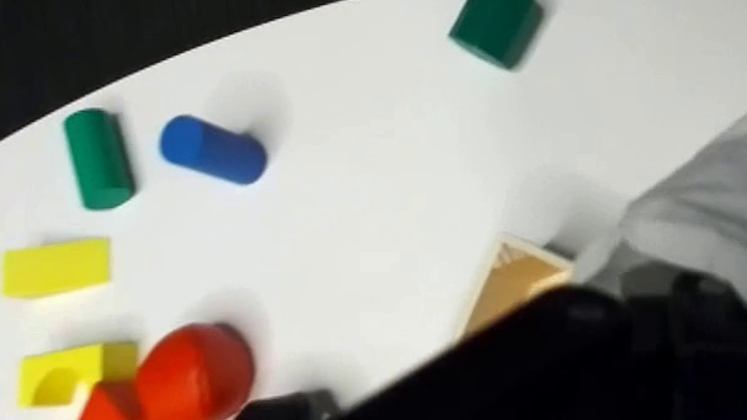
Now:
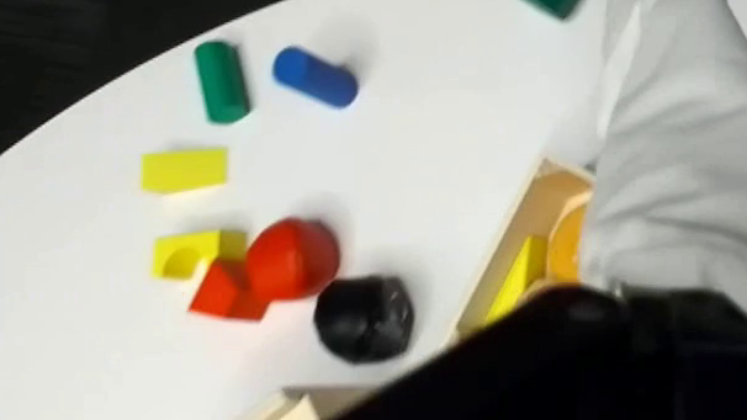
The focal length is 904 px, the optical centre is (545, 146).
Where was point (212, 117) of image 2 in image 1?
[89, 202]
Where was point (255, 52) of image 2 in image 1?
[139, 122]
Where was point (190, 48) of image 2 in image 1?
[60, 119]
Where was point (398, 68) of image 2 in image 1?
[314, 134]
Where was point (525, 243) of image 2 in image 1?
hidden
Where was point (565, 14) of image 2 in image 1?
[512, 62]
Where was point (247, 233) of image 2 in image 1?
[137, 346]
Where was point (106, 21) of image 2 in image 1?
out of view
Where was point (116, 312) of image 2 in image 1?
out of view
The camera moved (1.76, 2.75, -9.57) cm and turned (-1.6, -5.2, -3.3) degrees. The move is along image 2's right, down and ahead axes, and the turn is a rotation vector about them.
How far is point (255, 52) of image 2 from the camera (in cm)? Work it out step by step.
Match in image 1: (139, 122)
Lens distortion: small
Corrected for the turn = (139, 122) rotated by (1.6, 5.2, 3.3) degrees = (236, 78)
Disparity in y = 78 - 52 = 26 px
Pixels from centre = 78 - 146 = -68 px
Depth = (focal length · move down - pixels from centre · move ahead) / disparity = (904 · 2.75 - (-68) · (-9.57)) / 26 = (2486 - 650.76) / 26 = 1835.24 / 26 = 70.6 cm
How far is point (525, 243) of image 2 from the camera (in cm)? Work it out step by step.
Match in image 1: hidden, so can't triangulate
Depth ≈ 55.4 cm
